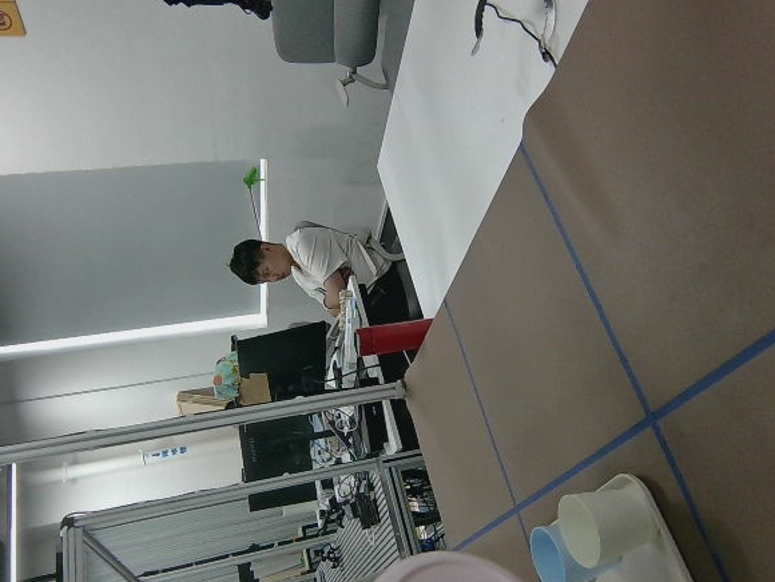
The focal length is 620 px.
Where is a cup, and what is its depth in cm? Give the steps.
Position in the image: (607, 523)
Endpoints: (564, 536), (649, 509)
Apparent size = √((649 − 564)² + (536 − 509)²) = 89 px
True size ≈ 9.6 cm
Depth = focal length × true size / apparent size = 620 × 9.6 / 89 = 66.9 cm
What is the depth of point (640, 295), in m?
0.639
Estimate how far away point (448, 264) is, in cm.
139.7
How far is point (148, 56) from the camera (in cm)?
267.2
